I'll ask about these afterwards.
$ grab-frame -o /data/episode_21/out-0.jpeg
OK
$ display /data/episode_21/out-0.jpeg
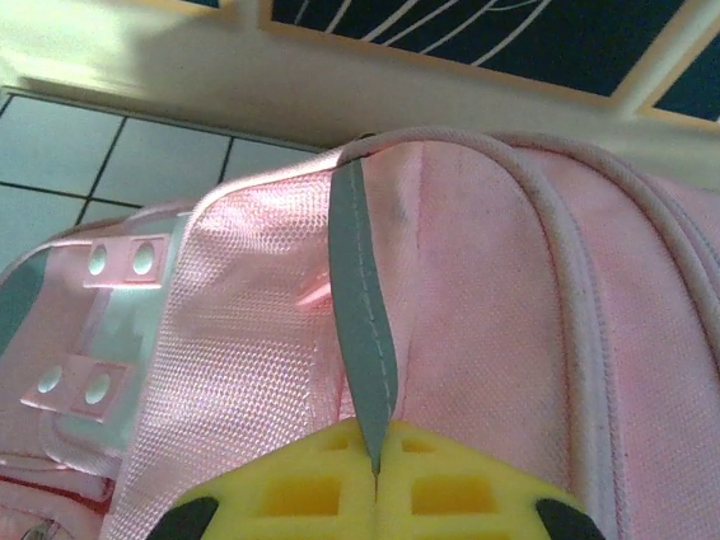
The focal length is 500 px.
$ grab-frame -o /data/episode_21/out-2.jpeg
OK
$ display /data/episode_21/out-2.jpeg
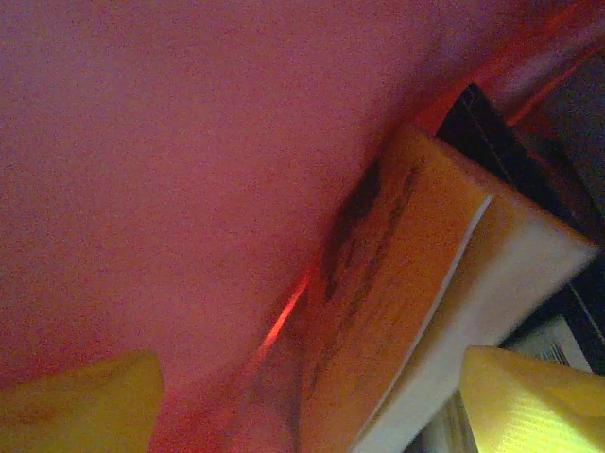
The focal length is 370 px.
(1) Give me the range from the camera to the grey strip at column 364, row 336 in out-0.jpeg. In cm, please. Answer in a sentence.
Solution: The grey strip at column 364, row 336 in out-0.jpeg sits about 9.9 centimetres away.
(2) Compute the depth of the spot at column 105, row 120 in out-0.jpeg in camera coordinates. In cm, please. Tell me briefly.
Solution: Somewhere near 46.3 centimetres.
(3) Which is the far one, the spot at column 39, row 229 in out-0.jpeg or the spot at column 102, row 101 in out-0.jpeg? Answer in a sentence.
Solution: It would be the spot at column 102, row 101 in out-0.jpeg.
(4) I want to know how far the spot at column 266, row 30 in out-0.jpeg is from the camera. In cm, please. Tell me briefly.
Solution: 41.4 centimetres from the camera.
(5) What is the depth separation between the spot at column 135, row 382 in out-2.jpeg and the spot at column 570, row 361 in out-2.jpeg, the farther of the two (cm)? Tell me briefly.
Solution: by 2.6 centimetres
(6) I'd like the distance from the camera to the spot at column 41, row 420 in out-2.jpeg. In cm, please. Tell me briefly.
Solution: 6.4 centimetres, roughly.
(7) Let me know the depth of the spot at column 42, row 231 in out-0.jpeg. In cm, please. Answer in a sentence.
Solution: That's 39.6 centimetres.
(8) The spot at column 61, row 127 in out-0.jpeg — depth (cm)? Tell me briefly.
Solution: About 45.0 centimetres.
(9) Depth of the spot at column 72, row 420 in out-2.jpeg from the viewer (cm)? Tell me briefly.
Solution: 6.1 centimetres from the camera.
